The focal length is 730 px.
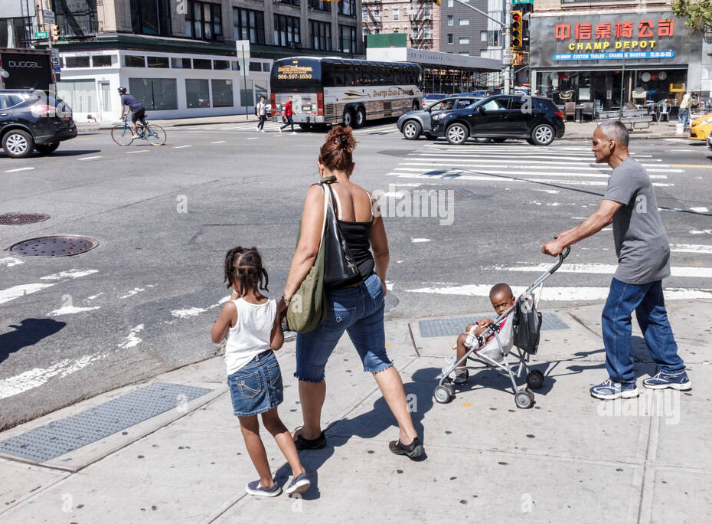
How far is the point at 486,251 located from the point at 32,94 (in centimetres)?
1614

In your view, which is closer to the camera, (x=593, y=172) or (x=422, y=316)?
(x=422, y=316)

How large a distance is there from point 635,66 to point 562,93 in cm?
378

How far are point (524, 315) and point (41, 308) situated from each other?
505 cm

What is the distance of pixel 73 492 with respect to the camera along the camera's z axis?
400 cm

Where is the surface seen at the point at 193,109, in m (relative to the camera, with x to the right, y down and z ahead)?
(-10.79, -10.21, 49.16)

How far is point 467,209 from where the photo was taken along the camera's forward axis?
1204 cm

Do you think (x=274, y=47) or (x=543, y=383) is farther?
(x=274, y=47)

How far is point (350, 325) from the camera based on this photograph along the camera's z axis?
13.1 feet

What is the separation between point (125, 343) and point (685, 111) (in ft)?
86.2

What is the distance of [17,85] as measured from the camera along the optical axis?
29630 millimetres

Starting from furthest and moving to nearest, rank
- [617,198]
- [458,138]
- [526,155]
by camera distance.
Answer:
[458,138], [526,155], [617,198]

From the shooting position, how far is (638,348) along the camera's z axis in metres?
5.79

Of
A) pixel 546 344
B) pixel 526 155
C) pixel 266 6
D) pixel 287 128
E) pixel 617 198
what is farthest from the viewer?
pixel 266 6

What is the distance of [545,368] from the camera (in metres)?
5.45

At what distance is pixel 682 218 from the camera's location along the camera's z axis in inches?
428

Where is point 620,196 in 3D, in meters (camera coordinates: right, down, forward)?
(1.63, -0.40, 4.35)

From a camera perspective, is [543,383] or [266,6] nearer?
[543,383]

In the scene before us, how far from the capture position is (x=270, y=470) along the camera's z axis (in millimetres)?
3943

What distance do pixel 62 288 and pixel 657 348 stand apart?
6228 millimetres

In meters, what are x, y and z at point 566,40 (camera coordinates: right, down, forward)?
(10.67, -11.26, 35.86)

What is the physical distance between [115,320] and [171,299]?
0.74 meters

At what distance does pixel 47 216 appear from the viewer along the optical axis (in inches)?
467
